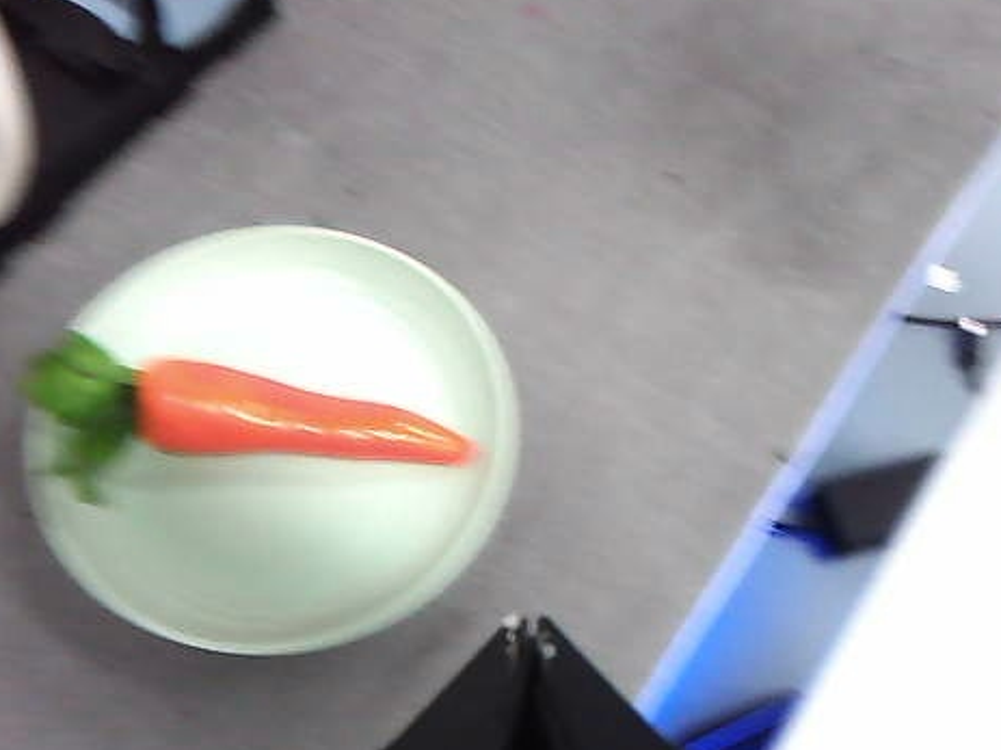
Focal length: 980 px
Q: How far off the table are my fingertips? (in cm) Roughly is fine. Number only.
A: 27
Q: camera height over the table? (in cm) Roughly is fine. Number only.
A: 41
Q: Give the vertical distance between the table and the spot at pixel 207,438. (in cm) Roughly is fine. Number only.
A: 3
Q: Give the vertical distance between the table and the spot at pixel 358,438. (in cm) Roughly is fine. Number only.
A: 2
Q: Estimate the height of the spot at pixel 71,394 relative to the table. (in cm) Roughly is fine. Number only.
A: 5
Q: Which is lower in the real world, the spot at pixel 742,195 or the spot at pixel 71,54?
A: spot at pixel 742,195
